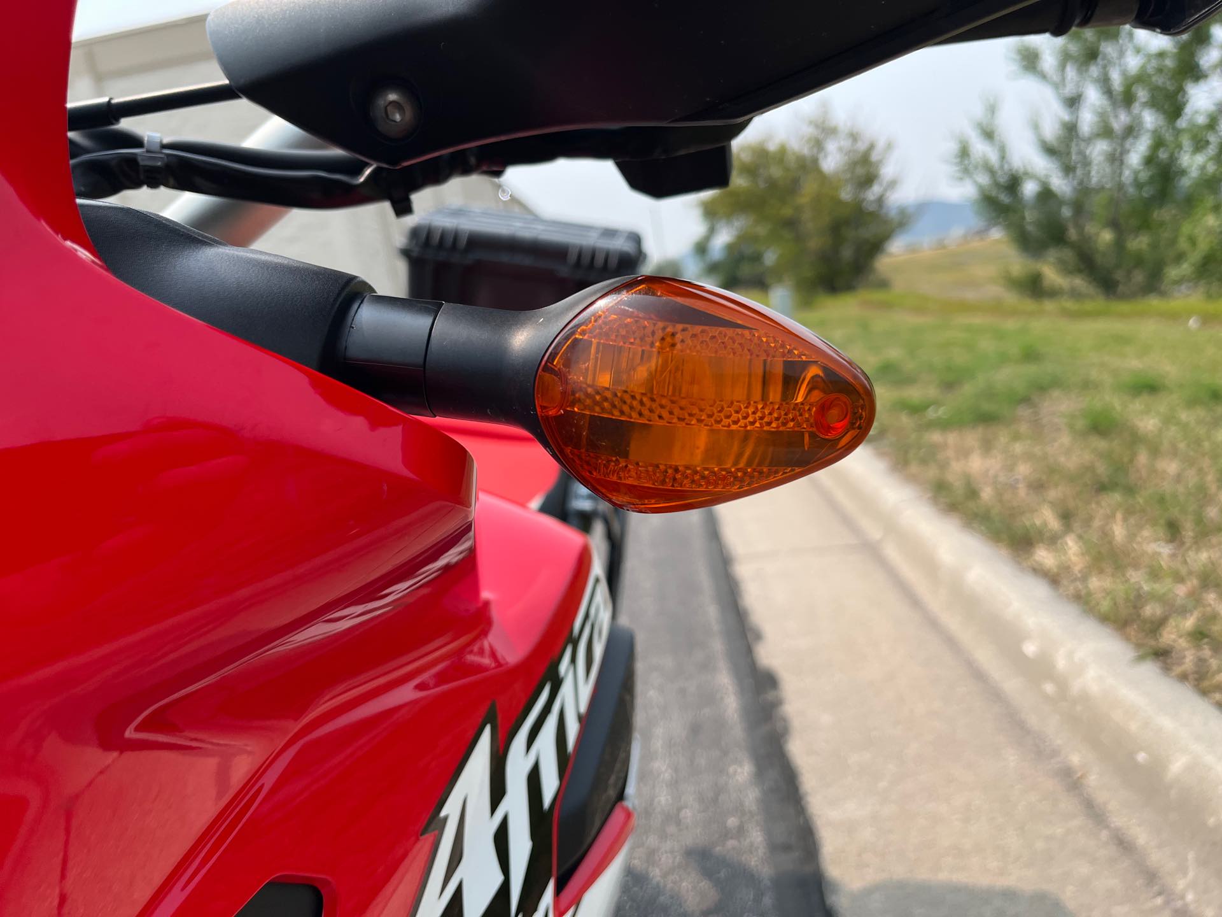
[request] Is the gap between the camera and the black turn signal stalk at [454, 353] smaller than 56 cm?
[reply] Yes.
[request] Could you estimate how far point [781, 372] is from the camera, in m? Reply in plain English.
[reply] Looking through the camera, point [781, 372] is about 0.274 m away.
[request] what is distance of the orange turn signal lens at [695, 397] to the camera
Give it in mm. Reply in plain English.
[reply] From the viewpoint of this photo, the orange turn signal lens at [695, 397] is 271 mm away.
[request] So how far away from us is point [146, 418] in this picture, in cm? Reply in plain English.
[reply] Measured from the camera, point [146, 418] is 24.1 cm away.
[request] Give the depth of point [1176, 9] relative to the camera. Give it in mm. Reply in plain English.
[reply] Along the camera's viewing axis, point [1176, 9] is 291 mm out.
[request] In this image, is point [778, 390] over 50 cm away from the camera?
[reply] No.
